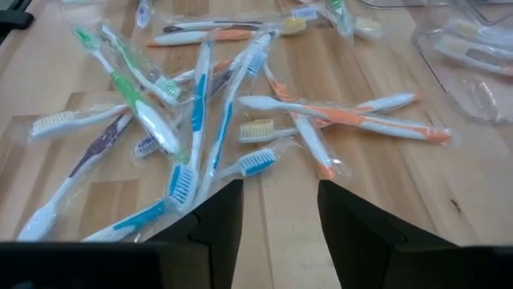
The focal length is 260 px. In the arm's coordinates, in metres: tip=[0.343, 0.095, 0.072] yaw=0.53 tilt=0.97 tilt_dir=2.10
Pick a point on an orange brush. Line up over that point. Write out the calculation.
Orange brush: pixel (352, 112)
Where the gripper would land: (271, 243)
Gap right in the image ≈ 0.072 m
Gap up in the image ≈ 0.106 m
Image right, in the arm's axes = (cos(yaw), sin(yaw)) = (cos(0.53), sin(0.53)) = (0.863, 0.506)
Image up, in the arm's axes = (-sin(yaw), cos(yaw)) = (-0.506, 0.863)
Move = gap right × image right + gap up × image up = 0.072 × (0.863, 0.506) + 0.106 × (-0.506, 0.863) = (0.009, 0.128) m
Goal = tip + move = (0.343, 0.095) + (0.009, 0.128) = (0.352, 0.223) m
Length of the move = √(0.009² + 0.128²) = 0.128 m
Lined up already (within 0.02 m)? 0.128 ≥ 0.02, so no
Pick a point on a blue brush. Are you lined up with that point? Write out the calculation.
Blue brush: pixel (200, 112)
Where the gripper would land: (271, 243)
Gap right in the image ≈ -0.056 m
Gap up in the image ≈ 0.096 m
Image right, in the arm's axes = (cos(yaw), sin(yaw)) = (cos(0.53), sin(0.53)) = (0.863, 0.506)
Image up, in the arm's axes = (-sin(yaw), cos(yaw)) = (-0.506, 0.863)
Move = gap right × image right + gap up × image up = -0.056 × (0.863, 0.506) + 0.096 × (-0.506, 0.863) = (-0.097, 0.055) m
Goal = tip + move = (0.343, 0.095) + (-0.097, 0.055) = (0.246, 0.150) m
Length of the move = √((-0.097)² + 0.055²) = 0.112 m
Lined up (within 0.02 m)? 0.112 ≥ 0.02, so no
